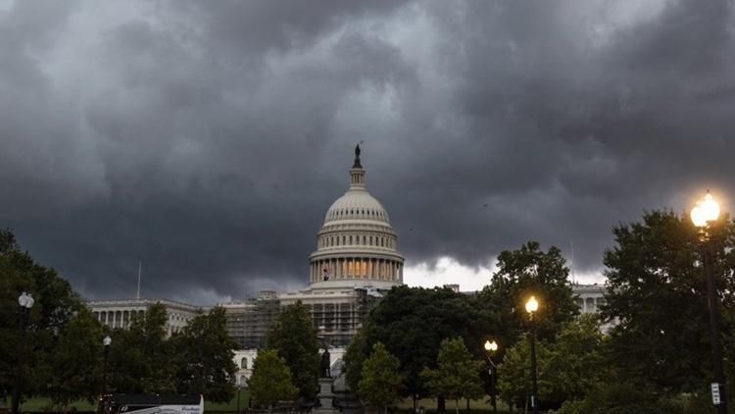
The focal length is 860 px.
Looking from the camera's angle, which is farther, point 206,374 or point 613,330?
point 206,374

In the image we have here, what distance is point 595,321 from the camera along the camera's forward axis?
6088cm

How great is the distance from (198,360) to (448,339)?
21.2m

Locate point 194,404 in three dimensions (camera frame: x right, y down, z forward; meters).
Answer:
(-8.49, 9.69, 42.19)

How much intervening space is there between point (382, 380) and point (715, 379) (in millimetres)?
56201

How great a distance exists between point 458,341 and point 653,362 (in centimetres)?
2640

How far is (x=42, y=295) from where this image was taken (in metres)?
72.7

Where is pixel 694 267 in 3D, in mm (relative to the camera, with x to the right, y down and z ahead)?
(16831, 3104, 44281)

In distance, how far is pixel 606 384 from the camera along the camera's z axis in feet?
148

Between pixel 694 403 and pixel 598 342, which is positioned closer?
pixel 694 403

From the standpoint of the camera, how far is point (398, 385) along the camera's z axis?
73500 millimetres

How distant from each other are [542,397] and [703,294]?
21.1 m

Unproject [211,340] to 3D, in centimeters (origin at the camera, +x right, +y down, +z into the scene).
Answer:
(-1307, 1118, 7188)

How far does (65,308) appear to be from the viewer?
2948 inches

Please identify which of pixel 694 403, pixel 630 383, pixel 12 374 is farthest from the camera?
pixel 12 374

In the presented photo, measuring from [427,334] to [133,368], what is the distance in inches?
1037

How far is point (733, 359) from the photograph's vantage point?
35531 millimetres

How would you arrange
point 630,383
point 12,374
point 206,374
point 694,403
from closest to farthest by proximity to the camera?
1. point 694,403
2. point 630,383
3. point 12,374
4. point 206,374

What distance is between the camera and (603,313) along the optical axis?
50.0m

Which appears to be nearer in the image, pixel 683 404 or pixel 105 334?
pixel 683 404

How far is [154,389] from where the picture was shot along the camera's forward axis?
64688 mm

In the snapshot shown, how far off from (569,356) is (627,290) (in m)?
13.8

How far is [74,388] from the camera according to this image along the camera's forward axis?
5972cm
